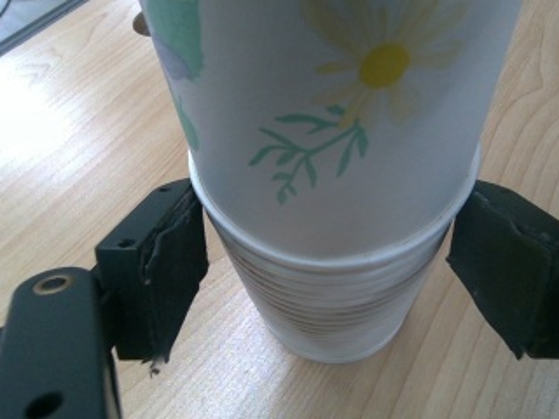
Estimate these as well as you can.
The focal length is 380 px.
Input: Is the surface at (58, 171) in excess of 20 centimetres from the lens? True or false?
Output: True
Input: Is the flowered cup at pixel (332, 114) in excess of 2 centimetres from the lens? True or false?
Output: True
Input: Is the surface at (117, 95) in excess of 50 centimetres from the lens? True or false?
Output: False
